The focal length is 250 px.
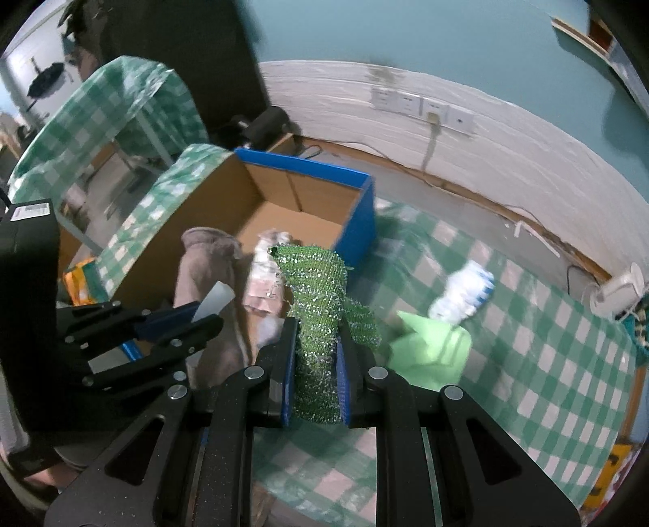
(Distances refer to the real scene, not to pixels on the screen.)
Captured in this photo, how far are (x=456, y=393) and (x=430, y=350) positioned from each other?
0.187 m

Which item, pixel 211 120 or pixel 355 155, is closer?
pixel 211 120

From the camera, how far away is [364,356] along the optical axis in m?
0.087

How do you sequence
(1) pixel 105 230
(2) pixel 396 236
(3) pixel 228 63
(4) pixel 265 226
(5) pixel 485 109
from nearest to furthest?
(2) pixel 396 236 < (4) pixel 265 226 < (5) pixel 485 109 < (3) pixel 228 63 < (1) pixel 105 230

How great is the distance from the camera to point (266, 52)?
27.75 inches

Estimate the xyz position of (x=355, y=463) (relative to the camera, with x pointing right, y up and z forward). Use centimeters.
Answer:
(4.6, -22.0, 20.7)

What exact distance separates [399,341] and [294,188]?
0.813ft

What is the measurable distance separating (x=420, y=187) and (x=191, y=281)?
83.8 centimetres

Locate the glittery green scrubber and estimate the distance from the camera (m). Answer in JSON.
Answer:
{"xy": [319, 324], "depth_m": 0.107}

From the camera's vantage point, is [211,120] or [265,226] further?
[211,120]

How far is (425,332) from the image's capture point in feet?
0.763

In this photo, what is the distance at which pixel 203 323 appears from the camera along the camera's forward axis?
0.504 ft

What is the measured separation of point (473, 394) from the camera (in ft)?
0.743

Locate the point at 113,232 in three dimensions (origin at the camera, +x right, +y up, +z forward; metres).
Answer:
(-1.128, 0.173, 1.074)

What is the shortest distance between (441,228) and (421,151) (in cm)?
60.0

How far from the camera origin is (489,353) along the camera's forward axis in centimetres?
24.2

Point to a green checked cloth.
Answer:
(527, 324)

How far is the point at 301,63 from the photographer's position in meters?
0.693

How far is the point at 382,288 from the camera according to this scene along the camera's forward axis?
0.288m
